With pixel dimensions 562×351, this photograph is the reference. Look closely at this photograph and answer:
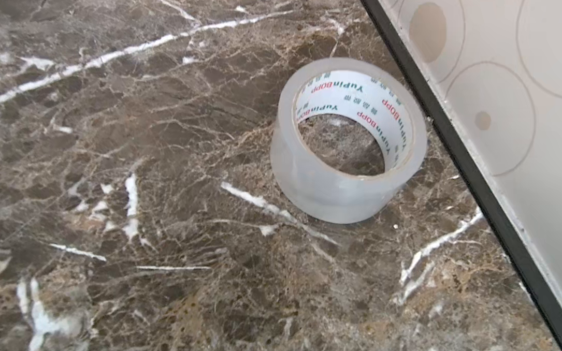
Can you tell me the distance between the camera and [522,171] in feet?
0.957

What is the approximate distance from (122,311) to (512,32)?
0.342 m

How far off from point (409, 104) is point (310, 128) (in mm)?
73

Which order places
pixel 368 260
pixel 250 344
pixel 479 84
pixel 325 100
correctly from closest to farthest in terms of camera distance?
1. pixel 250 344
2. pixel 368 260
3. pixel 325 100
4. pixel 479 84

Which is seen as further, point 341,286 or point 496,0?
point 496,0

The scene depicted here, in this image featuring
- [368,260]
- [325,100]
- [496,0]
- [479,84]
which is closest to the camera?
[368,260]

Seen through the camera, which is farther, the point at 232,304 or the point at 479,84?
the point at 479,84

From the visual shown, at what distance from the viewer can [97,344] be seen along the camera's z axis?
185 millimetres

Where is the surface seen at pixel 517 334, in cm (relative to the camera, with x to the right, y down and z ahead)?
(15.6, 9.8, 21.3)

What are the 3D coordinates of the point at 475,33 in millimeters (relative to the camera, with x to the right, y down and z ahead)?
(182, -123, 309)

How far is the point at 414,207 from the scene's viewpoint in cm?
24.3

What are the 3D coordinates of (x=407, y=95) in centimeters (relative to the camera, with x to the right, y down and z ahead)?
(8.6, -5.0, 22.7)

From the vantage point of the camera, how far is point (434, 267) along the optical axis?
22.5cm

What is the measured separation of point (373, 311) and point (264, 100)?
0.159m

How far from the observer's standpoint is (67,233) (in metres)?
0.206

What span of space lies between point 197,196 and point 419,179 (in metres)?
0.160

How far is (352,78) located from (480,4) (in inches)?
6.61

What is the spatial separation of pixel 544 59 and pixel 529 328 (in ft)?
0.627

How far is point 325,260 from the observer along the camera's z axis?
218 mm

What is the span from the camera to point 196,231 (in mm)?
216

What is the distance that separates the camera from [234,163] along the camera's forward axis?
9.42 inches

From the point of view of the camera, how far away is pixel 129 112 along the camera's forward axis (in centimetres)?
24.5

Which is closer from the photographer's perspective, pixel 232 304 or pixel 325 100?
pixel 232 304
